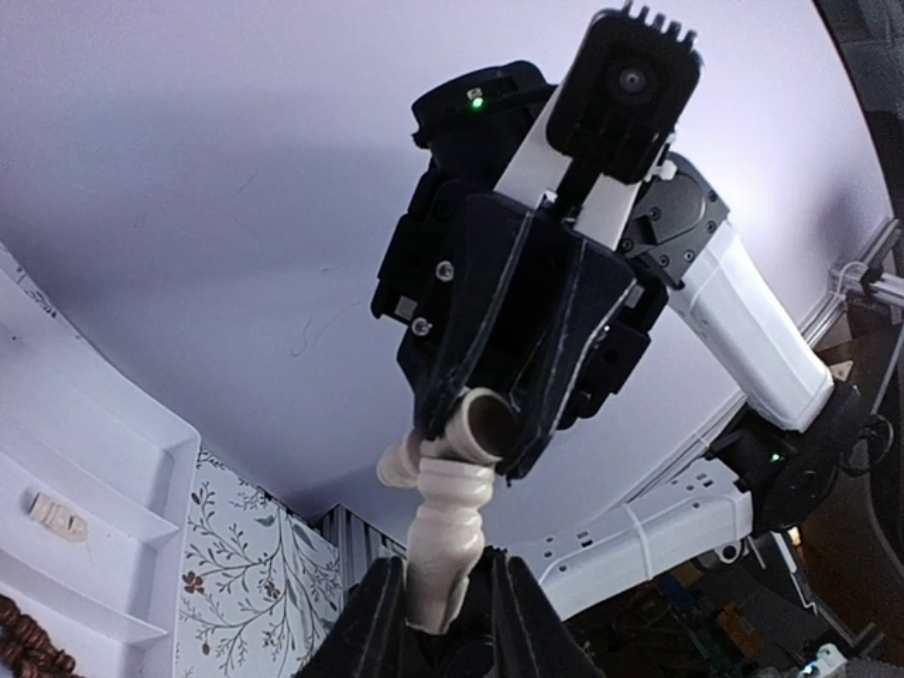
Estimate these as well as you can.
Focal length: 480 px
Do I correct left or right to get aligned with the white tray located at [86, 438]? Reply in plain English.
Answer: The white tray located at [86, 438] lies to the gripper's left.
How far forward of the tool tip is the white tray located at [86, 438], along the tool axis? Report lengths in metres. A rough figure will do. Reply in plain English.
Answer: The gripper's remaining advance to be level with the white tray located at [86, 438] is 0.15 m.
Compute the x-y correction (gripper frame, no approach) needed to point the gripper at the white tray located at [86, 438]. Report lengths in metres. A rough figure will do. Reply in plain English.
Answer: To center the white tray located at [86, 438] on the tool axis, the gripper moves 0.26 m to the left and 0.10 m down.
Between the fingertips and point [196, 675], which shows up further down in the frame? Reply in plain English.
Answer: In the frame, point [196, 675] appears further down.
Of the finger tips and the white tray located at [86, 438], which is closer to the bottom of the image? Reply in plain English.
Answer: The finger tips are closer to the bottom edge than the white tray located at [86, 438].
